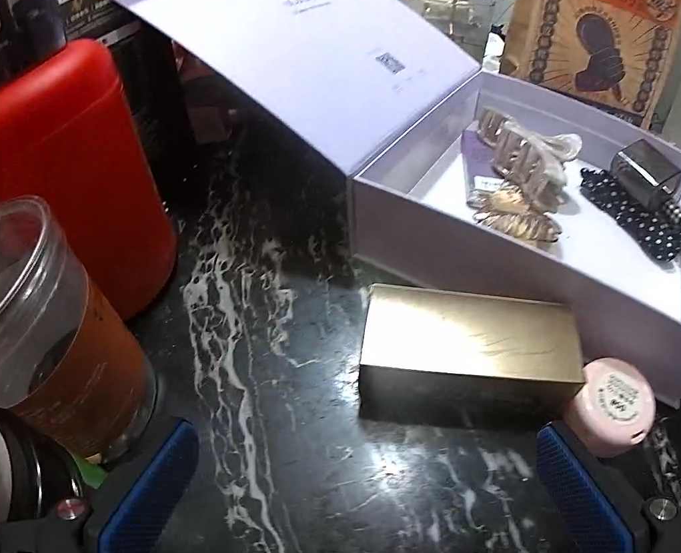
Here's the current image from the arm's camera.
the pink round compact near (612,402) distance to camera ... 15.1 cm
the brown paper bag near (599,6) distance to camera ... 23.9 cm
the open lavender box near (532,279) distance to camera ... 17.7 cm
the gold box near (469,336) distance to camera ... 16.3 cm
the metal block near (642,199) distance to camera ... 22.9 cm
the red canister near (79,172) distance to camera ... 15.0 cm
